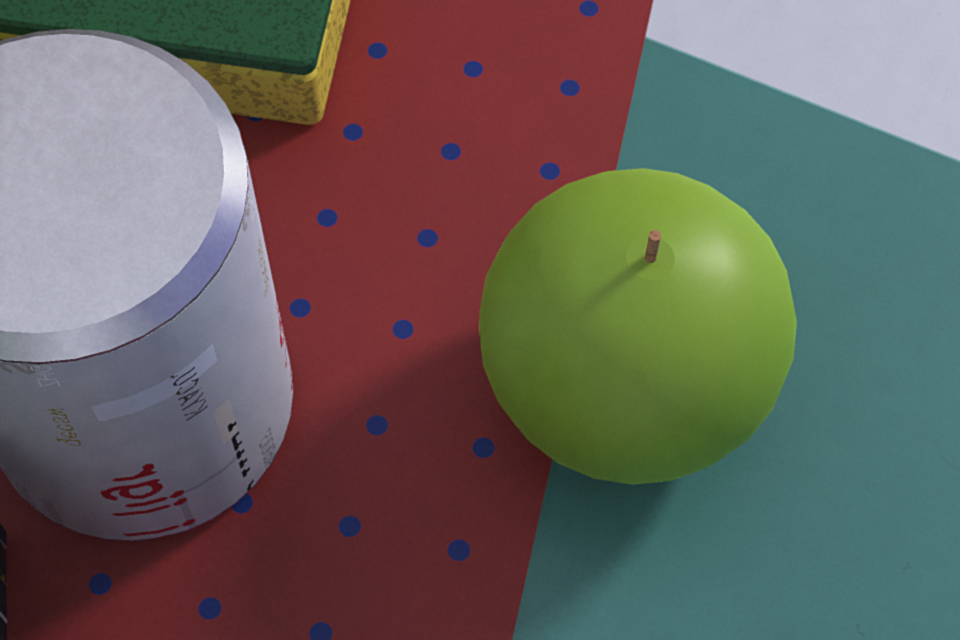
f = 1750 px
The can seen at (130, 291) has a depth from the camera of 32.4 cm.
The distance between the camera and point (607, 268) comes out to 37.6 cm.
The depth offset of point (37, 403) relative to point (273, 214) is -11.7 cm.
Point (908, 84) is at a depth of 158.8 cm.
